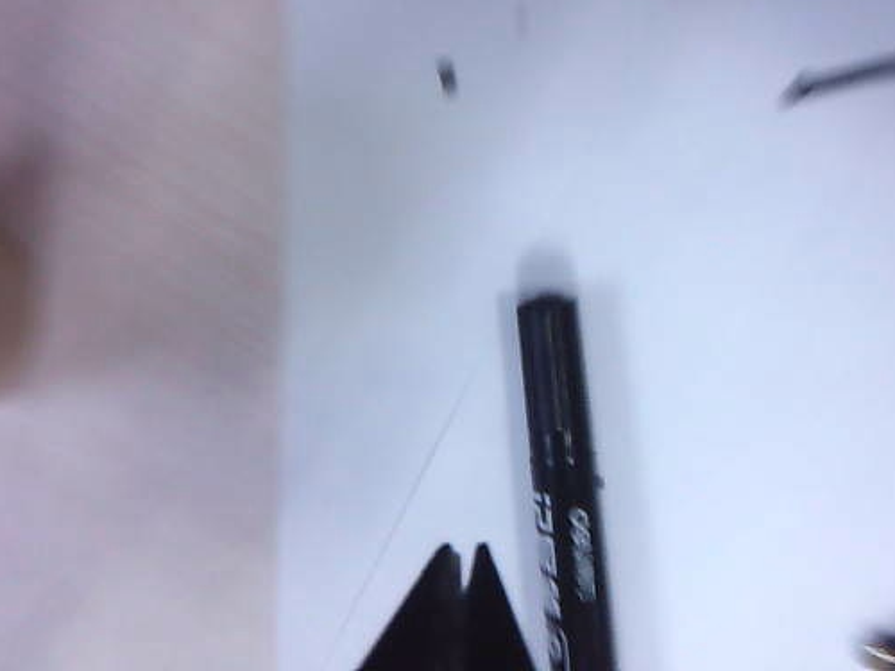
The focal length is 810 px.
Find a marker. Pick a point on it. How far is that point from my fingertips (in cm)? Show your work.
Where the fingertips would meet: pixel (469, 555), depth ≈ 9.6 cm
Marker: pixel (564, 482), depth ≈ 19.3 cm
Ahead = object depth − fingertip depth = 19.3 − 9.6 = 9.7 cm
Right of the fingertips ≈ 1.3 cm
Down from the fingertips ≈ 2.0 cm
Total distance = √(ahead² + right² + down²) = √(9.7² + 1.3² + 2.0²) = 10.0 cm
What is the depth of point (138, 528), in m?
0.208
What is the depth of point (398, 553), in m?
0.209
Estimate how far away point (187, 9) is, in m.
0.195
